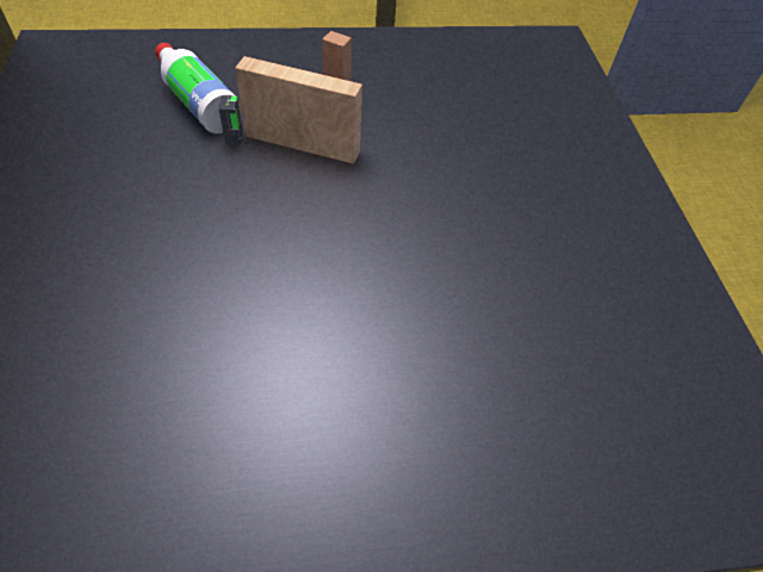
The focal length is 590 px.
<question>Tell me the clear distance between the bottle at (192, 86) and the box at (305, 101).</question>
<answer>~0.015 metres</answer>
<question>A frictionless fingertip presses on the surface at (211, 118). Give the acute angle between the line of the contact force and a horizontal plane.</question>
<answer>~0 degrees</answer>
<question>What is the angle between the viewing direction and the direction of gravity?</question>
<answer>~36 degrees</answer>
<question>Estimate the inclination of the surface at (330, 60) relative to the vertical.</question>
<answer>~0 degrees</answer>
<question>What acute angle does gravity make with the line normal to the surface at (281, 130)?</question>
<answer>~90 degrees</answer>
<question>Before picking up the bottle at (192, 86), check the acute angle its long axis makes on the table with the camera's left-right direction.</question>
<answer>~52 degrees</answer>
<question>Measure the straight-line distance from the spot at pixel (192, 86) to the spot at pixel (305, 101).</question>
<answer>~0.191 metres</answer>
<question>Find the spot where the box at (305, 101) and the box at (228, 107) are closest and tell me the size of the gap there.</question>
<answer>~0.006 metres</answer>
